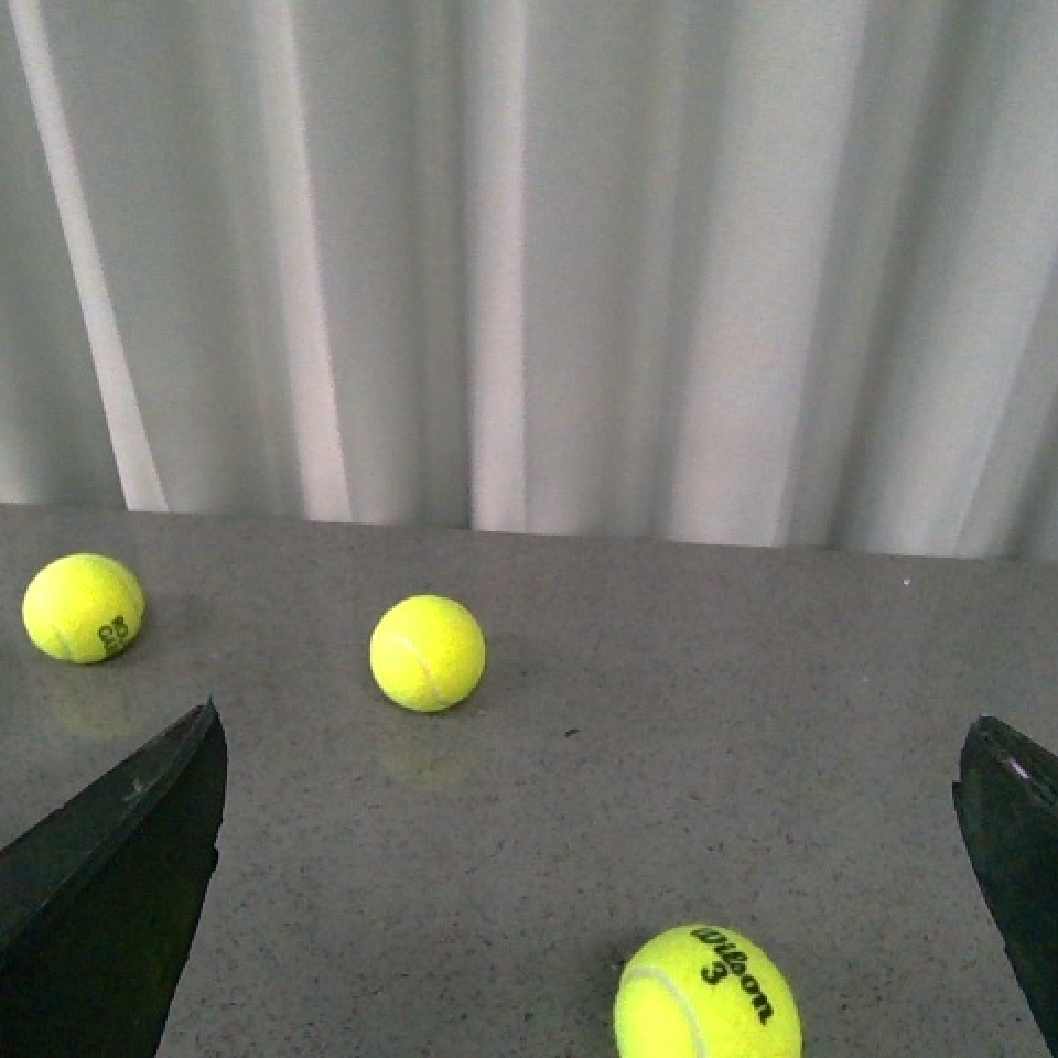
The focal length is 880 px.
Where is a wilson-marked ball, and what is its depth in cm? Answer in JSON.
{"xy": [704, 999], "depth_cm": 30.1}
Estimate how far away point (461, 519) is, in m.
0.741
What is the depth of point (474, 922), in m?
0.399
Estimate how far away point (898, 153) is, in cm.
57.9
